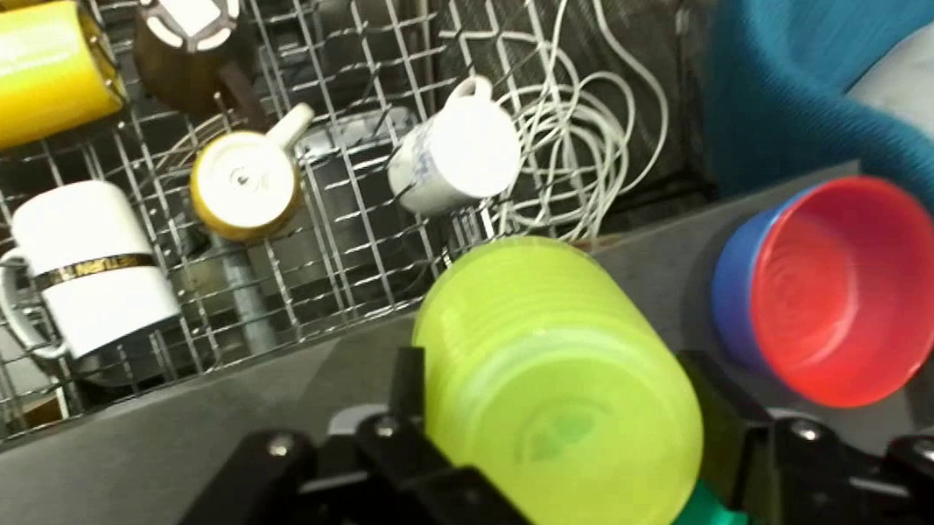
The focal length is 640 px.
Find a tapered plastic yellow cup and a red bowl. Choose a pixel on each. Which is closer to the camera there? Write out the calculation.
Tapered plastic yellow cup: pixel (559, 386), depth ≈ 13.6 cm
Red bowl: pixel (857, 289), depth ≈ 38.3 cm
Comparison: 13.6 < 38.3
Closer to the camera: tapered plastic yellow cup
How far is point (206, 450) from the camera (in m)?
0.318
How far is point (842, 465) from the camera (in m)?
0.109
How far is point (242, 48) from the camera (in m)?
0.474
